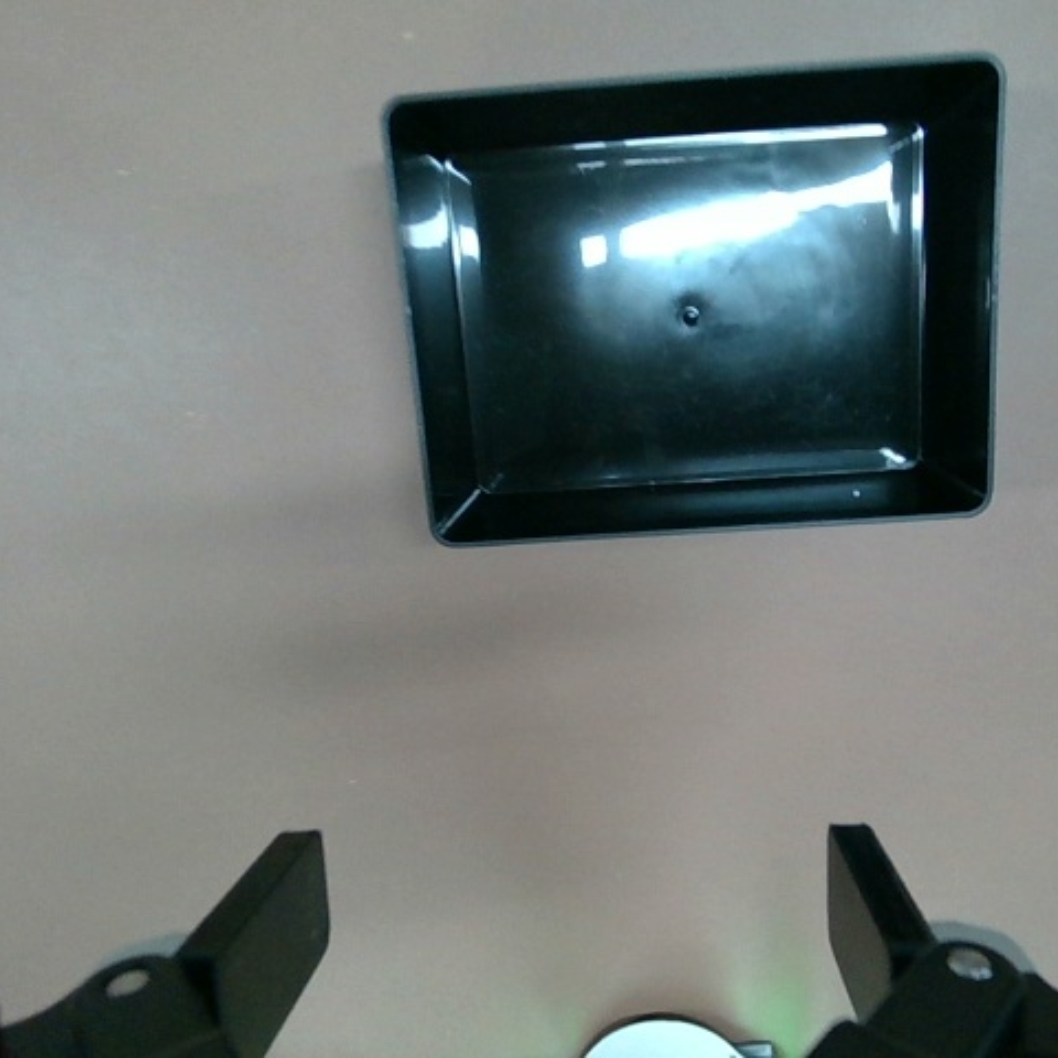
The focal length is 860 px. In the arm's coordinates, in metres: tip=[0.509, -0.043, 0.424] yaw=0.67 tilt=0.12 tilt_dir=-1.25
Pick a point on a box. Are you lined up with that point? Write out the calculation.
Box: pixel (433, 355)
Where the gripper would land: (636, 478)
Gap right in the picture ≈ -0.119 m
Gap up in the picture ≈ 0.085 m
Picture right, in the arm's axes = (cos(yaw), sin(yaw)) = (cos(0.67), sin(0.67)) = (0.784, 0.621)
Picture up, in the arm's axes = (-sin(yaw), cos(yaw)) = (-0.621, 0.784)
Move = gap right * picture right + gap up * picture up = -0.119 * (0.784, 0.621) + 0.085 * (-0.621, 0.784) = (-0.146, -0.007) m
Target = tip + move = (0.509, -0.043) + (-0.146, -0.007) = (0.363, -0.050) m
Length of the move = sqrt((-0.146)^2 + (-0.007)^2) = 0.146 m
Lined up (within 0.02 m)? 0.146 >= 0.02, so no
